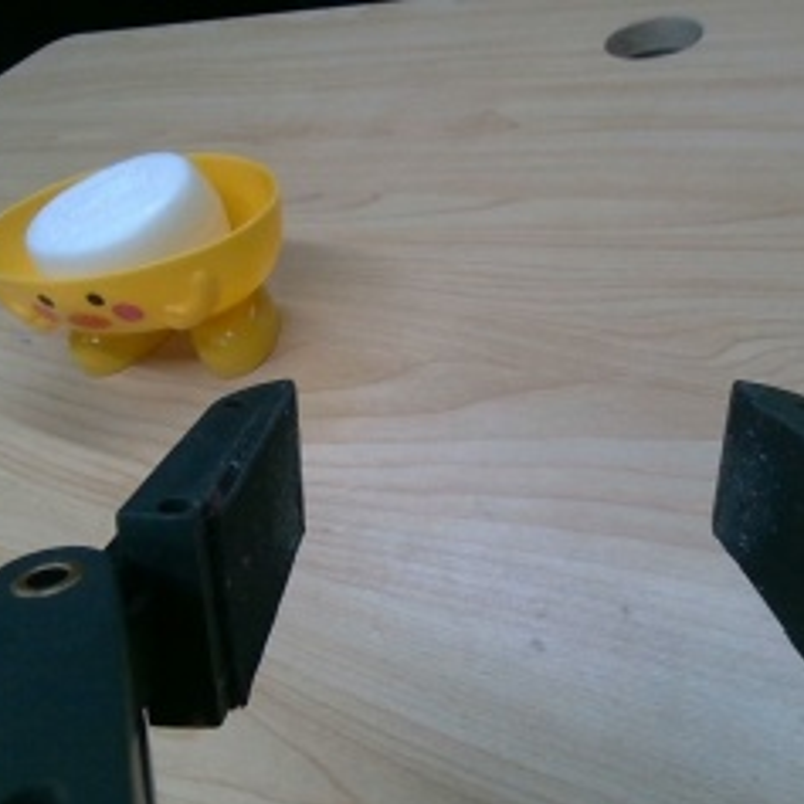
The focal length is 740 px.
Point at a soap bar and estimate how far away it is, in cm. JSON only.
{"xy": [137, 212], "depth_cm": 24.0}
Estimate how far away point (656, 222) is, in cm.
27.6
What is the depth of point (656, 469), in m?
0.202
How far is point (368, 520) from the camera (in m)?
0.212
